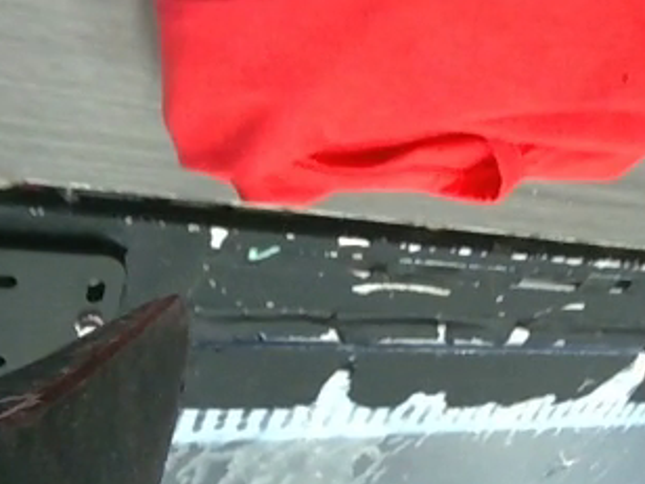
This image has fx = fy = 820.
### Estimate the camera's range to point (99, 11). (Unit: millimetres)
262mm.

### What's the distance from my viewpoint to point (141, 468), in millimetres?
131mm.

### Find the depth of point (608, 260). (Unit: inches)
15.9in.

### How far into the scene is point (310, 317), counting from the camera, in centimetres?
37.4cm.

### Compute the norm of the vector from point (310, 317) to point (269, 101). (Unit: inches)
6.5in.

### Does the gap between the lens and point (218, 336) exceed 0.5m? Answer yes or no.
No.

